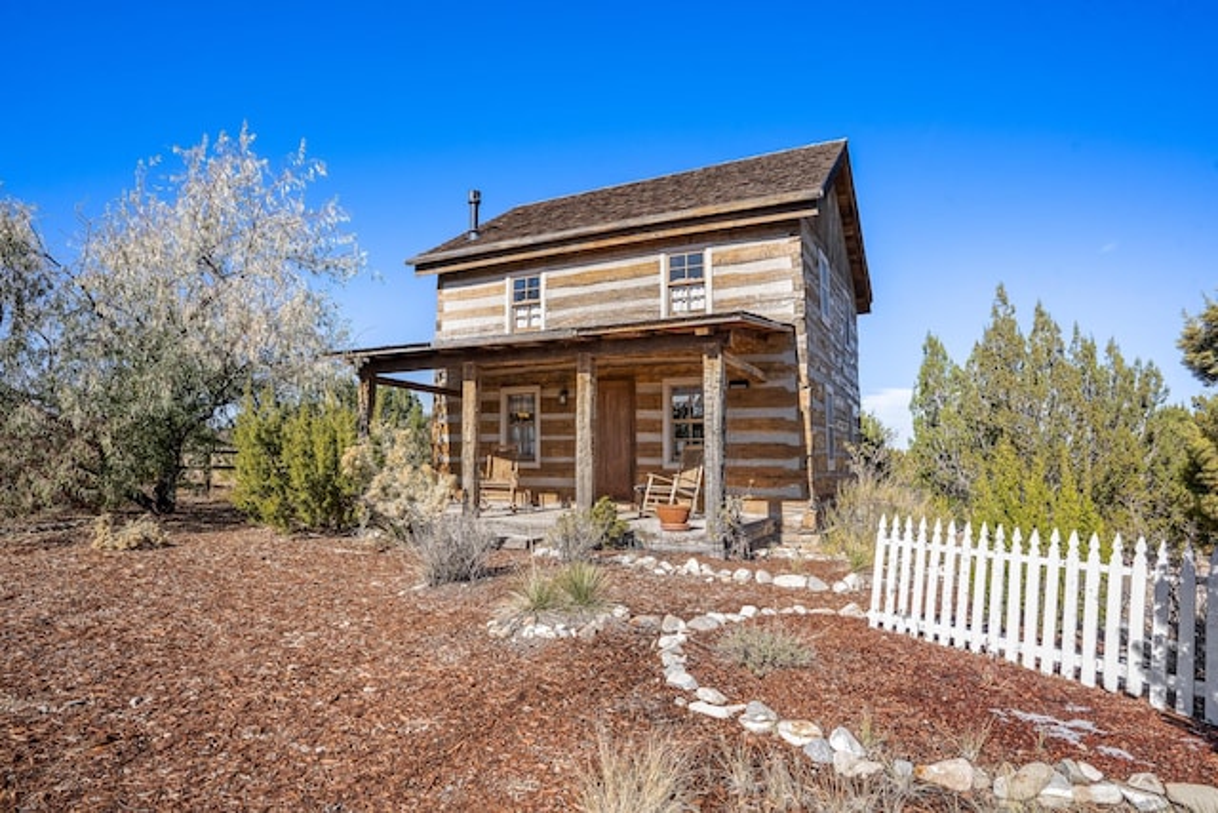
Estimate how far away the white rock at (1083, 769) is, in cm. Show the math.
Edge pixels: (1058, 767), (1104, 776)
True span ≈ 23.6 cm
Span in pixels = √((1104 − 1058)² + (776 − 767)²) = 47 px
Focal length ≈ 660 px
Distance = focal length × true span ÷ span in pixels = 660 × 23.6 ÷ 47 = 331.4 cm
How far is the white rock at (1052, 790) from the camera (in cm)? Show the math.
Edge pixels: (1064, 775), (1043, 805)
True span ≈ 17.6 cm
Span in pixels = √((1064 − 1043)² + (805 − 775)²) = 37 px
Distance = focal length × true span ÷ span in pixels = 660 × 17.6 ÷ 37 = 313.9 cm
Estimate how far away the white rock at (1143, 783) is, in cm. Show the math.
Edge pixels: (1126, 780), (1165, 791)
True span ≈ 20.3 cm
Span in pixels = √((1165 − 1126)² + (791 − 780)²) = 41 px
Distance = focal length × true span ÷ span in pixels = 660 × 20.3 ÷ 41 = 326.8 cm
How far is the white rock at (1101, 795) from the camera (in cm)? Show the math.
Edge pixels: (1073, 793), (1122, 793)
True span ≈ 23.3 cm
Span in pixels = 1122 − 1073 = 49 px
Distance = focal length × true span ÷ span in pixels = 660 × 23.3 ÷ 49 = 313.8 cm
